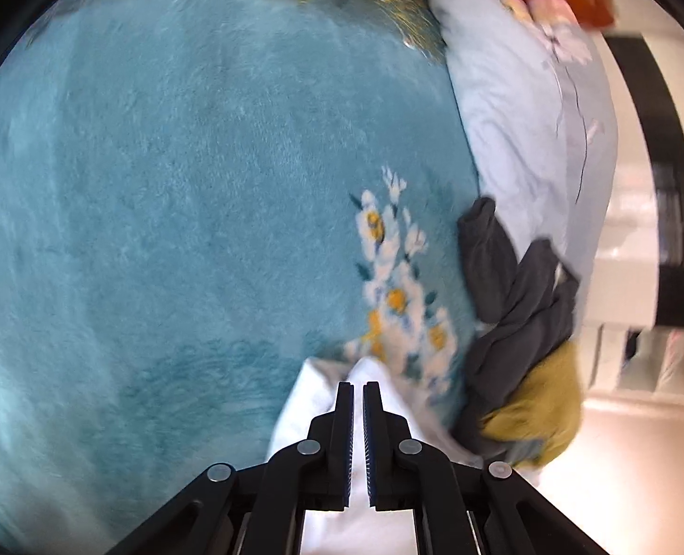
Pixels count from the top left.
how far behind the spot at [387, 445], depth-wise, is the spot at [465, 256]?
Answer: About 239 mm.
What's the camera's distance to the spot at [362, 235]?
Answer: About 222 mm.
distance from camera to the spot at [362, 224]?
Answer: About 222 mm.
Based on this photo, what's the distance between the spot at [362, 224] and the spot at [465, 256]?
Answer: About 158 mm.
